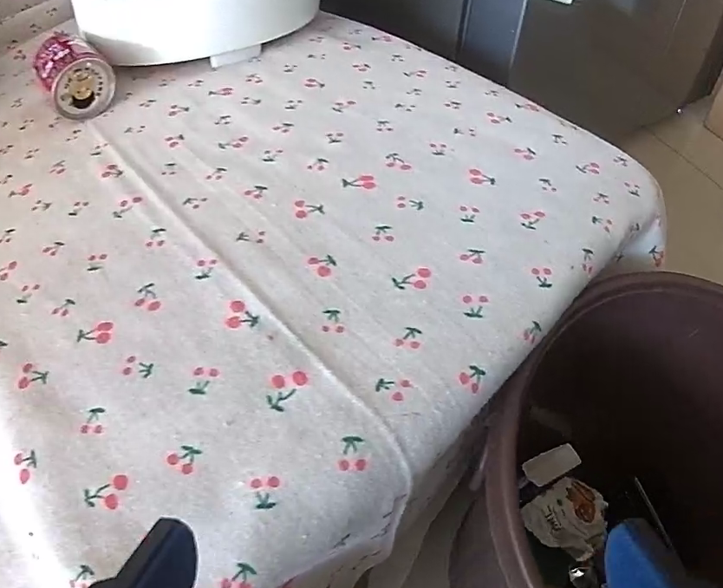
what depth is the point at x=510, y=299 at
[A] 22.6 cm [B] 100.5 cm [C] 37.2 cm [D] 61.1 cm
A
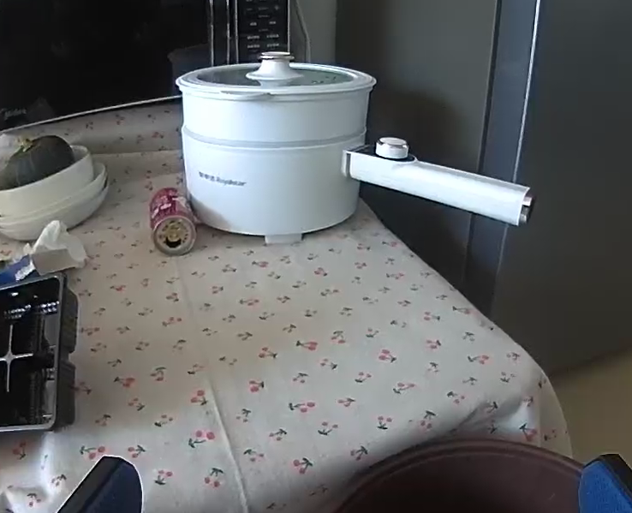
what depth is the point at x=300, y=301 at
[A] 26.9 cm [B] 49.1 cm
B
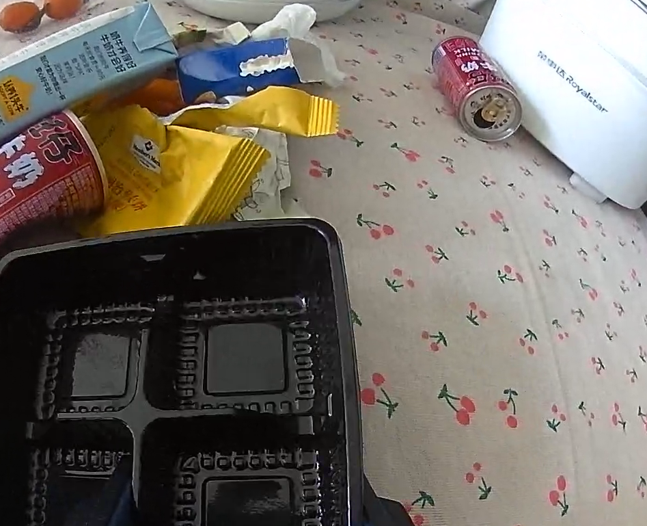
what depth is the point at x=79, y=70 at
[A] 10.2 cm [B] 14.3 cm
B
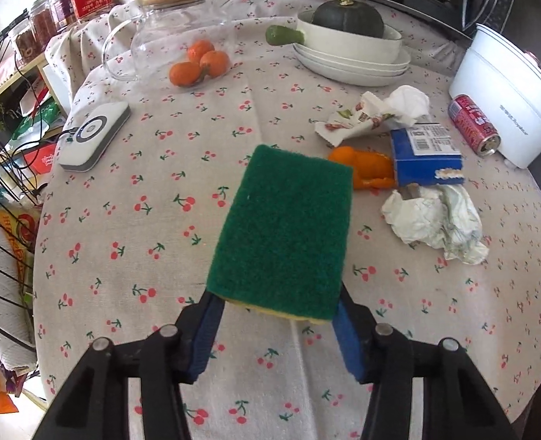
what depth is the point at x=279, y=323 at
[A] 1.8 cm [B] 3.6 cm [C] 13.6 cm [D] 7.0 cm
C
